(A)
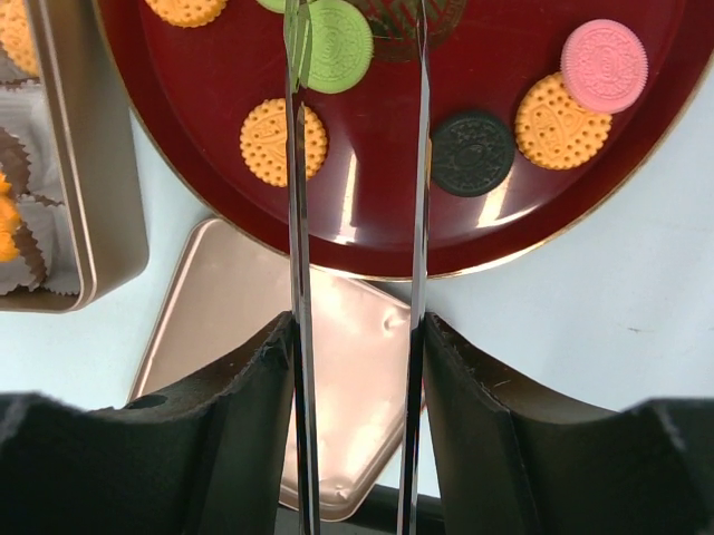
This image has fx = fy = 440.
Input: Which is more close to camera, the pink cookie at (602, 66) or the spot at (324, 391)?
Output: the pink cookie at (602, 66)
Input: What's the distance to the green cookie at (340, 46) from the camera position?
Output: 8.8 inches
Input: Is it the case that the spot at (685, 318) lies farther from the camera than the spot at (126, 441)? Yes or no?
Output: yes
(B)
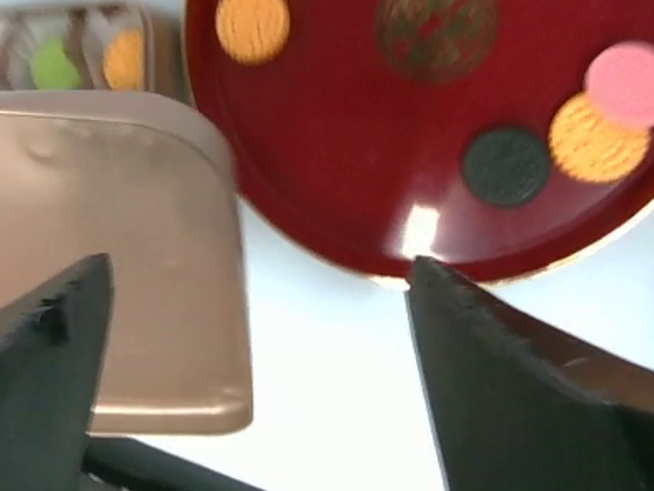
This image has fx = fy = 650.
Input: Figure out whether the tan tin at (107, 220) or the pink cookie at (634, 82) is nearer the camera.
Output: the tan tin
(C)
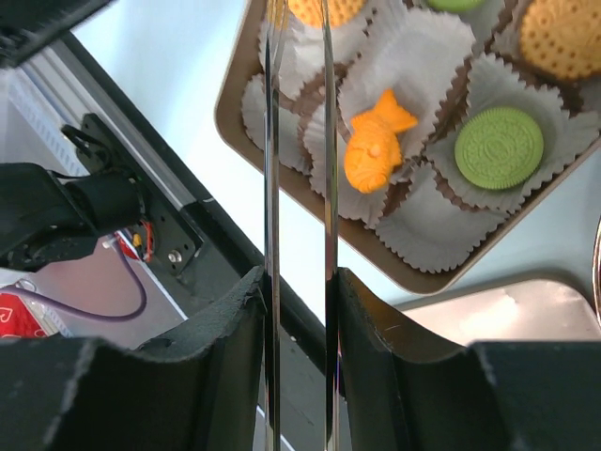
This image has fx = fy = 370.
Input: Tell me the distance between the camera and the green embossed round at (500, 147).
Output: 7.8 inches
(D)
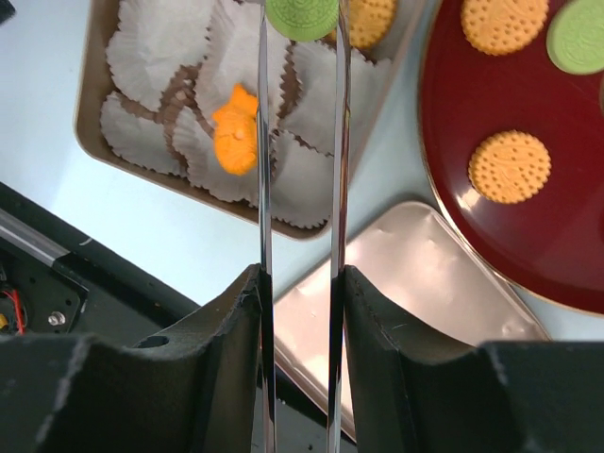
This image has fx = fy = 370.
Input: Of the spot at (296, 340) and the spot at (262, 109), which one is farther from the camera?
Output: the spot at (296, 340)
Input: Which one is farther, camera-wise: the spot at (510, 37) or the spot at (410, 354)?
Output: the spot at (510, 37)
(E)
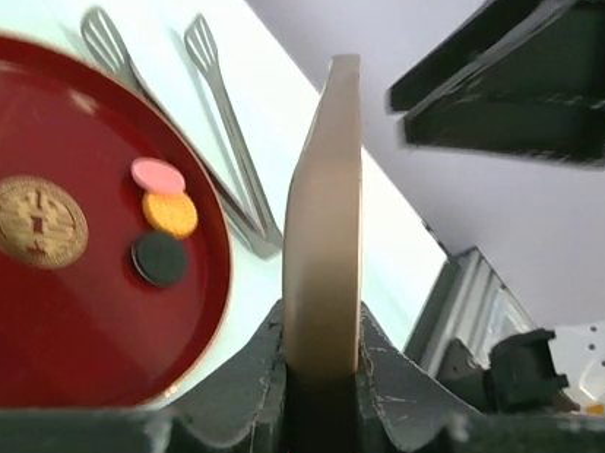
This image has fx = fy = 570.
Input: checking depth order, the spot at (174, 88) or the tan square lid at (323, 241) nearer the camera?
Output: the tan square lid at (323, 241)
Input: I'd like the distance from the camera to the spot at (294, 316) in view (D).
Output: 12.5 inches
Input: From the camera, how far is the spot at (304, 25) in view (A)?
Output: 8.7 inches
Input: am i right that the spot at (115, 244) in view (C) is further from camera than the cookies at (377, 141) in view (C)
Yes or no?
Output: yes
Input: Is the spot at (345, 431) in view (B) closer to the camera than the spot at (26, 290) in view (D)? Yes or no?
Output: no
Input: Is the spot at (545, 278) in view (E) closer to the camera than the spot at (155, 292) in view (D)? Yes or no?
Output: no
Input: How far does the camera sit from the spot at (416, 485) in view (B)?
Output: 16.7 inches
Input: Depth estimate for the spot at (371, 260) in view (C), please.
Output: 8.6 inches
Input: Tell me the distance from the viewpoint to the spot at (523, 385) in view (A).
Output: 3.4 inches
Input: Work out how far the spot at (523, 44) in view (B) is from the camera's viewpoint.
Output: 14.3 inches
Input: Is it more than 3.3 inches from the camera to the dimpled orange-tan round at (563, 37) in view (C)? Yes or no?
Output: yes
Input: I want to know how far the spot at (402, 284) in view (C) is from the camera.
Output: 8.3 inches
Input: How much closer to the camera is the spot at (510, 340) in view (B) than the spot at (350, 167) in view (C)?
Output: 5.3 inches
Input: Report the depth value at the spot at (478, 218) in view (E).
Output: 33.1 inches
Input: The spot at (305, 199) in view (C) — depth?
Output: 9.3 inches
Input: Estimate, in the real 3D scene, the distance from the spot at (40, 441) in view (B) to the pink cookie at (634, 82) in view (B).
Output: 13.0 inches
